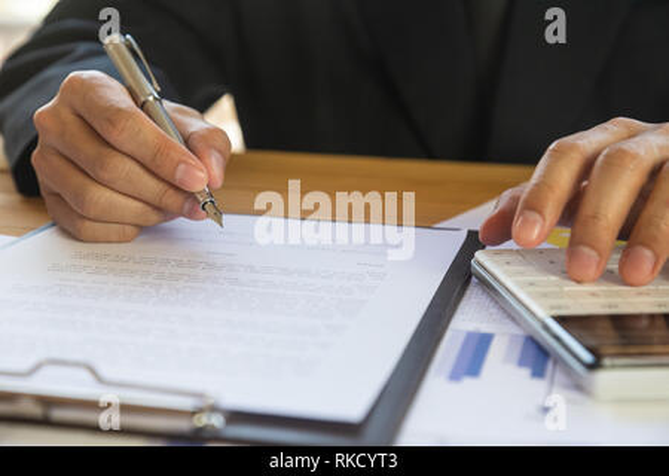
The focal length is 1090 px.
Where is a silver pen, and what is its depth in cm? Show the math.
Position in the image: (150, 101)
Edges: (113, 34), (222, 226)
Apparent size = sqrt((222 - 113)^2 + (226 - 34)^2) = 221 px
Real size: about 11.5 cm
Distance = focal length * real size / apparent size = 1090 * 11.5 / 221 = 56.7 cm
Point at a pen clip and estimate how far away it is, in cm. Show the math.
Position in the image: (141, 58)
Edges: (127, 34), (159, 91)
Apparent size = sqrt((159 - 127)^2 + (91 - 34)^2) = 65 px
Real size: about 3.5 cm
Distance = focal length * real size / apparent size = 1090 * 3.5 / 65 = 58.7 cm
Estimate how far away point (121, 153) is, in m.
0.566
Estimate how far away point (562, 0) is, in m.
0.808
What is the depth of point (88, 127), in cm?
58.0
